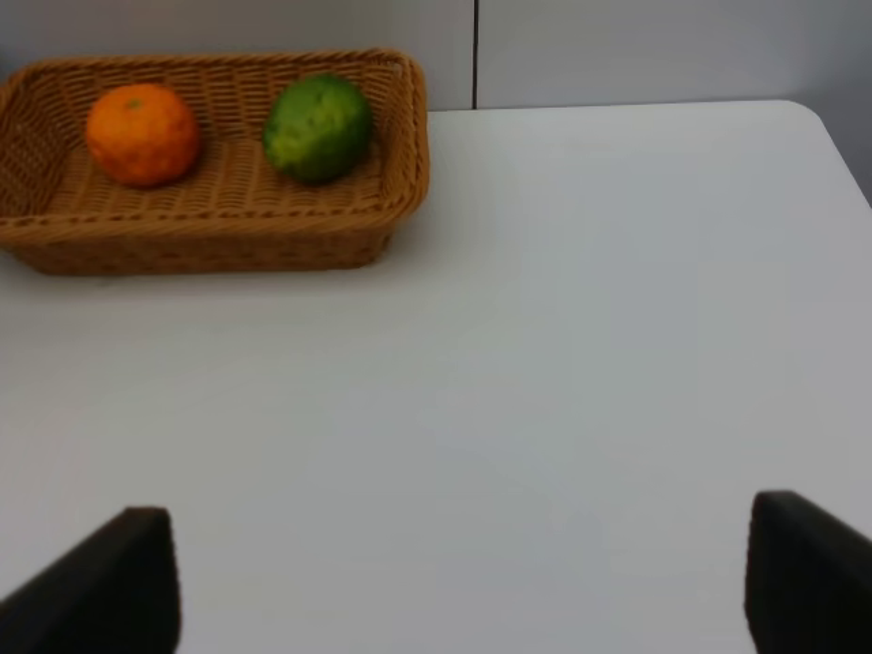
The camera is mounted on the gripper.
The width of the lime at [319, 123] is 7 centimeters.
